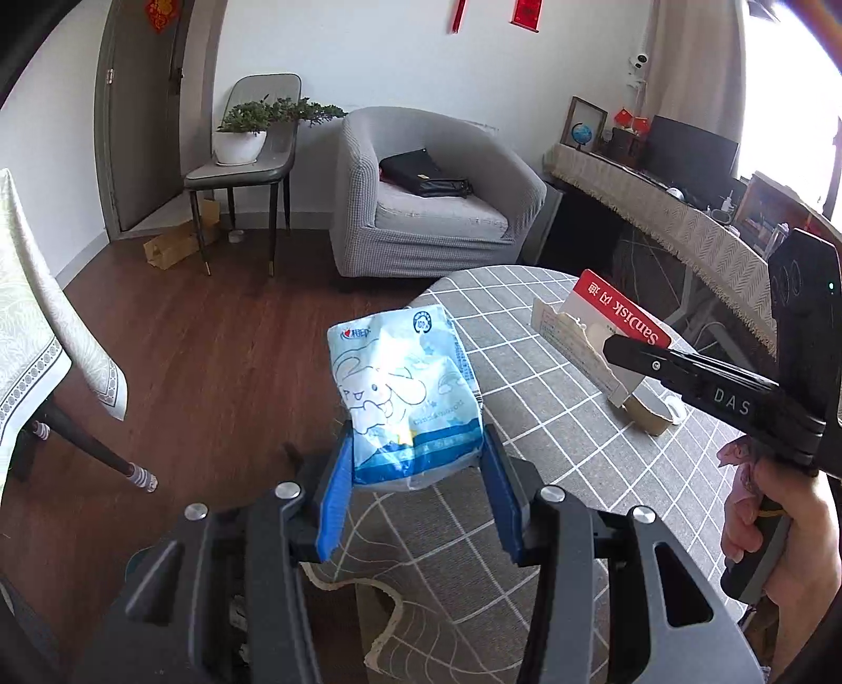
Q: Is the light blue cartoon tissue pack thinner than 0.031 m in width?
A: Nope.
Q: In the image, does the light blue cartoon tissue pack appear up or down from the grey checked cloth located at (428, 547)?
A: Up.
